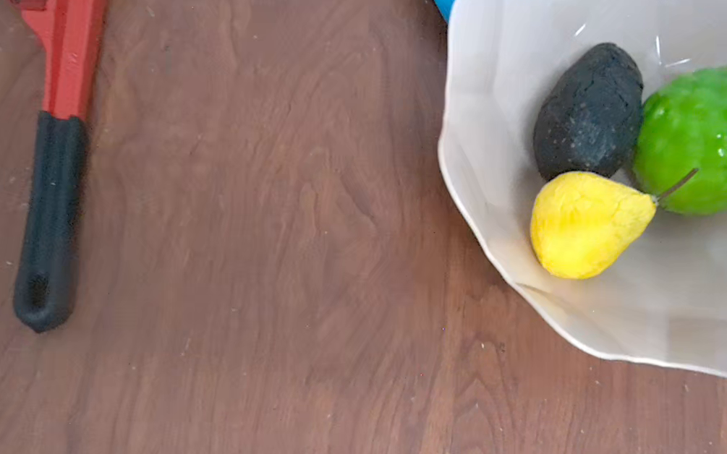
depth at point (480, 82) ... 298 mm
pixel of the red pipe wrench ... (55, 17)
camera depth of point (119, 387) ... 252 mm
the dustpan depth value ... no dustpan in this image
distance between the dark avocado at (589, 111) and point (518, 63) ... 62 mm
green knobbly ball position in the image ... (708, 136)
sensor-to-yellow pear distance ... 245 mm
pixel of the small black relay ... no small black relay in view
